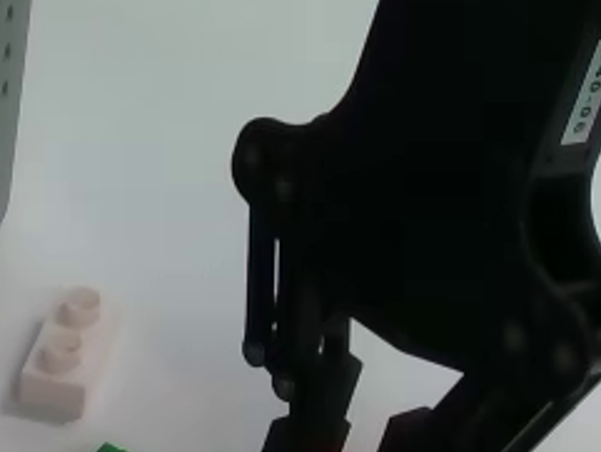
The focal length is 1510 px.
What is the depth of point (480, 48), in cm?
24.7
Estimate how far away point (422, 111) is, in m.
0.256
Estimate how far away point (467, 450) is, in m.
0.267
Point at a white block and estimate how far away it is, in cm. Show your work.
Location: (71, 358)
Edge pixels: (38, 339), (104, 370)
Span in the image = √((104 − 38)² + (370 − 339)²) = 73 px
True span ≈ 1.7 cm
Depth = focal length × true span ÷ span in the image = 1510 × 1.7 ÷ 73 = 35.2 cm
